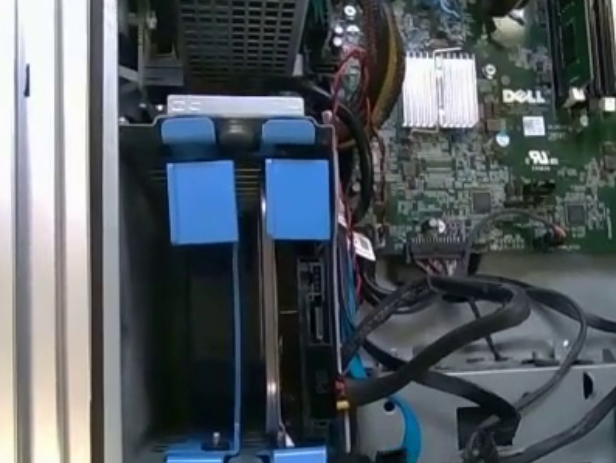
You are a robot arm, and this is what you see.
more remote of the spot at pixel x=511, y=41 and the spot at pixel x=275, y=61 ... the spot at pixel x=511, y=41
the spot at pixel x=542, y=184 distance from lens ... 0.36 m
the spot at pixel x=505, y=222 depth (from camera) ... 0.35 m
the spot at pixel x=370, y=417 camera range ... 0.25 m
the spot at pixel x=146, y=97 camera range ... 0.22 m
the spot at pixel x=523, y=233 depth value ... 0.35 m
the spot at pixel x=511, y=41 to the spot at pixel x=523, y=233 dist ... 0.12 m
